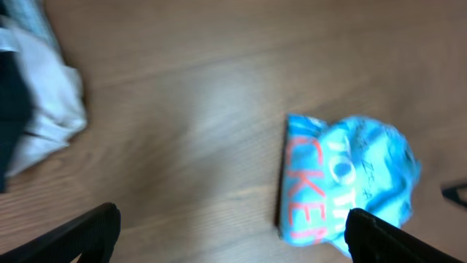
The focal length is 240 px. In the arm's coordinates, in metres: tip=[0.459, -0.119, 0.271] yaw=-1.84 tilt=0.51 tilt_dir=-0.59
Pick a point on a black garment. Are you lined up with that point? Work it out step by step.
Black garment: at (15, 99)
Going straight down, the gripper lands at: (202, 158)
Offset right in the image ≈ -0.203 m
Offset up in the image ≈ 0.071 m
Image right, in the arm's axes = (cos(yaw), sin(yaw)) = (cos(-1.84), sin(-1.84)) = (-0.266, -0.964)
Image up, in the arm's axes = (-sin(yaw), cos(yaw)) = (0.964, -0.266)
Move = offset right × image right + offset up × image up = -0.203 × (-0.266, -0.964) + 0.071 × (0.964, -0.266) = (0.122, 0.177) m
Target = tip + move = (0.459, -0.119) + (0.122, 0.177) = (0.581, 0.058) m
Distance to move = √(0.122² + 0.177²) = 0.215 m
Lined up (within 0.02 m)? 0.215 ≥ 0.02, so no
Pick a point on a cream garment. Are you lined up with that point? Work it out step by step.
Cream garment: at (52, 80)
Going straight down, the gripper lands at: (202, 158)
Offset right in the image ≈ -0.173 m
Offset up in the image ≈ 0.096 m
Image right, in the arm's axes = (cos(yaw), sin(yaw)) = (cos(-1.84), sin(-1.84)) = (-0.266, -0.964)
Image up, in the arm's axes = (-sin(yaw), cos(yaw)) = (0.964, -0.266)
Move = offset right × image right + offset up × image up = -0.173 × (-0.266, -0.964) + 0.096 × (0.964, -0.266) = (0.139, 0.141) m
Target = tip + move = (0.459, -0.119) + (0.139, 0.141) = (0.598, 0.022) m
Distance to move = √(0.139² + 0.141²) = 0.198 m
Lined up (within 0.02 m)? 0.198 ≥ 0.02, so no
